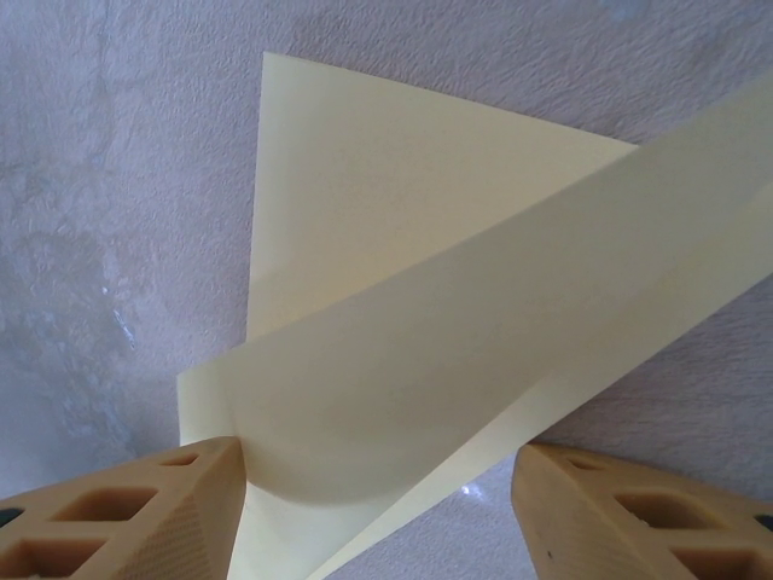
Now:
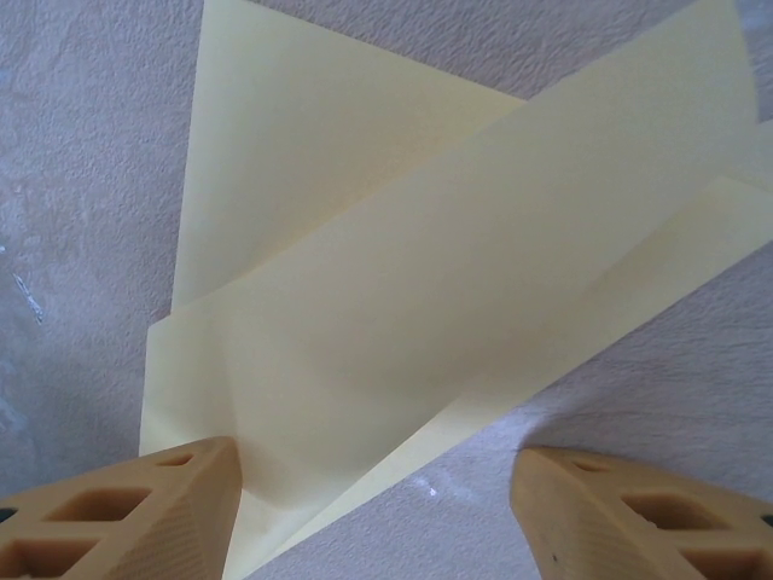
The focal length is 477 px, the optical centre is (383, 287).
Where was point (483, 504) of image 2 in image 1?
[493, 503]
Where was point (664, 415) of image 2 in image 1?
[645, 399]
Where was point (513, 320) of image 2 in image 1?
[477, 312]
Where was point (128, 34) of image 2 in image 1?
[169, 116]
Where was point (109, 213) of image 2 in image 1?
[169, 253]
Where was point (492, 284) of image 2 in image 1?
[452, 279]
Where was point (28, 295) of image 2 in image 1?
[123, 325]
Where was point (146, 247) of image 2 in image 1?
[196, 277]
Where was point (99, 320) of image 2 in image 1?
[171, 342]
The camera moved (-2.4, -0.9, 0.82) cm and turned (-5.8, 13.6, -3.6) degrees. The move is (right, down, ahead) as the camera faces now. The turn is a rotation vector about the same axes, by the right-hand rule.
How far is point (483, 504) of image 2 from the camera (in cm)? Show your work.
Same point in image 1: (493, 503)
Lens distortion: small
With the camera's turn undone = (493, 503) rotated by (5.8, -13.6, 3.6) degrees = (365, 446)
Parallax in x = 365 - 483 = -118 px
Pixels from centre = 365 - 383 = -18 px
Depth = (focal length * move right - pixels from centre * move ahead) / parallax = (477 * (-2.4) - (-18) * 0.82) / (-118) = (-1144.8 - (-14.76)) / (-118) = -1130.04 / (-118) = 9.6 cm
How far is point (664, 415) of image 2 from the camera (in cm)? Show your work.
Same point in image 1: (645, 399)
Lens distortion: small
With the camera's turn undone = (645, 399) rotated by (5.8, -13.6, 3.6) degrees = (504, 352)
Parallax in x = 504 - 664 = -160 px
Pixels from centre = 504 - 383 = 121 px
Depth = (focal length * move right - pixels from centre * move ahead) / parallax = (477 * (-2.4) - 121 * 0.82) / (-160) = (-1144.8 - 99.22) / (-160) = -1244.02 / (-160) = 7.8 cm
